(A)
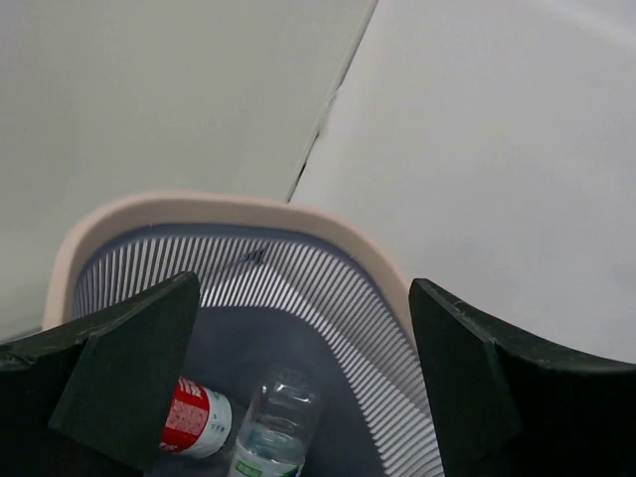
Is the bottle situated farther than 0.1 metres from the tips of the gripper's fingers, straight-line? yep
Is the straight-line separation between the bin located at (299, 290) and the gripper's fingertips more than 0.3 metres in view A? nope
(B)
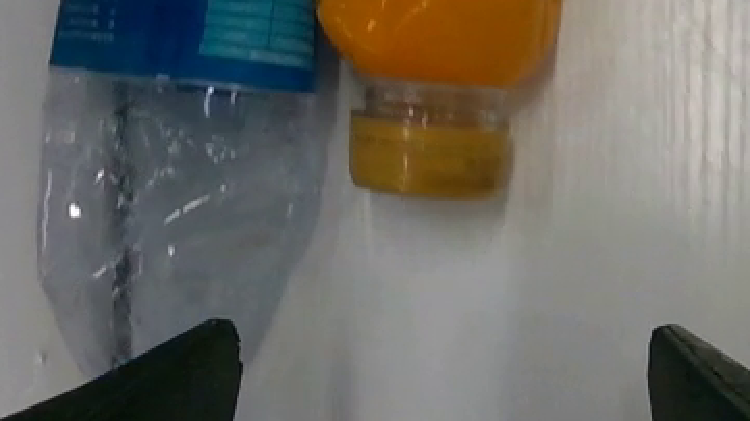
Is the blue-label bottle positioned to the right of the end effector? nope
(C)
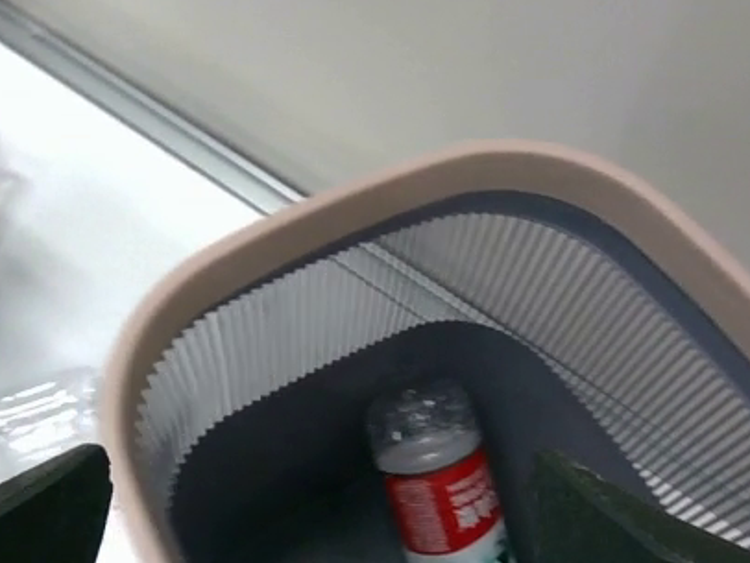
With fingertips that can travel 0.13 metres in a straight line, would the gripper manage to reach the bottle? nope
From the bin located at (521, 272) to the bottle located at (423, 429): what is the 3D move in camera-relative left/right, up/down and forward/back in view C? left 0.041 metres, then down 0.081 metres, then forward 0.058 metres
